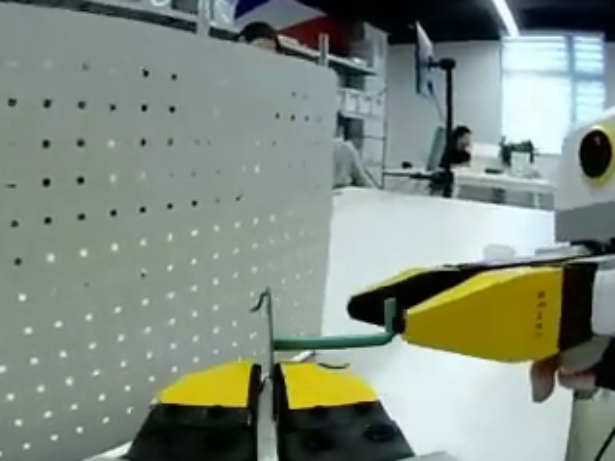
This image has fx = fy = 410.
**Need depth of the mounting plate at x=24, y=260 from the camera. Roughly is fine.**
about 22 centimetres

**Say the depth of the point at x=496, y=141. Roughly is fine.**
about 521 centimetres

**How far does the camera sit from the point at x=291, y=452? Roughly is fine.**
about 7 centimetres

